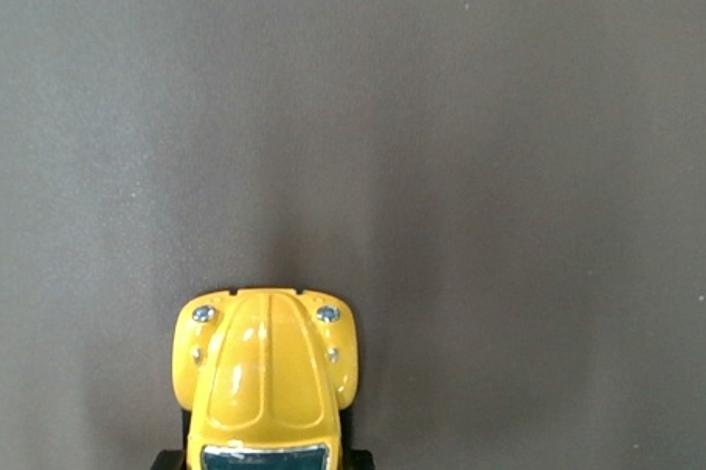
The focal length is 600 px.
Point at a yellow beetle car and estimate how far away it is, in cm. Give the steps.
Position in the image: (263, 357)
Edge pixels: (186, 454), (340, 454)
Size in pixels = 340 - 186 = 154 px
Actual size ≈ 3.6 cm
Distance = focal length × actual size / size in pixels = 600 × 3.6 / 154 = 14.0 cm
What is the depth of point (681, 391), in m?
0.176
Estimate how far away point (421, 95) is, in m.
0.164
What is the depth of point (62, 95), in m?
0.159
